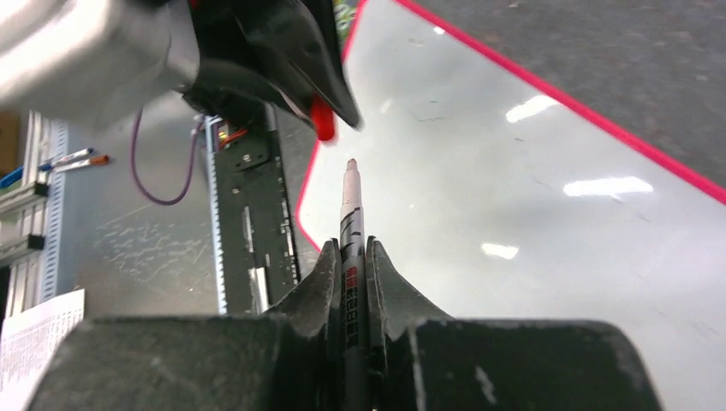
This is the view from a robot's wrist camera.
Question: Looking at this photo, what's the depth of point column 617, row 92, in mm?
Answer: Maybe 428 millimetres.

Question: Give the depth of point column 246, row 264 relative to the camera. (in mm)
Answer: Looks like 529 millimetres.

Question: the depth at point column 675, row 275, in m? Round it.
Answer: That's 0.21 metres.

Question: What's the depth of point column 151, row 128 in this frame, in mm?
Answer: About 677 millimetres from the camera.

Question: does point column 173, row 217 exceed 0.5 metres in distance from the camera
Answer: yes

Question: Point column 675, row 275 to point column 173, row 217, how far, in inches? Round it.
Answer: Roughly 25 inches.

